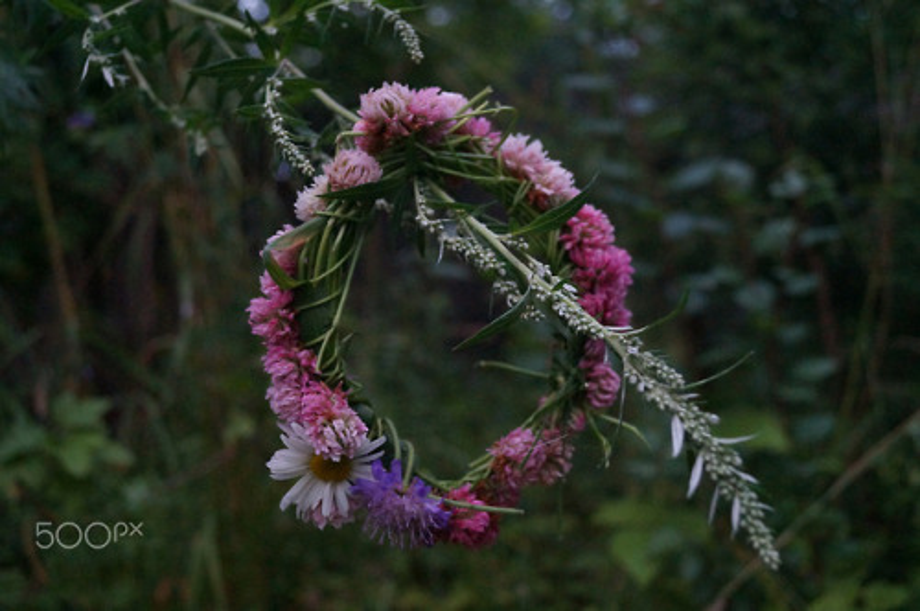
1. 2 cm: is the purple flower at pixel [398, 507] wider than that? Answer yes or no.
Yes.
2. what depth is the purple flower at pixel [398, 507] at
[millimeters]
515 mm.
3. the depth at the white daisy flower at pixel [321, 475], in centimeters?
52.3 cm.
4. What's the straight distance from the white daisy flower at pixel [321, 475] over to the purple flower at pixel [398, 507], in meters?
0.034 m.
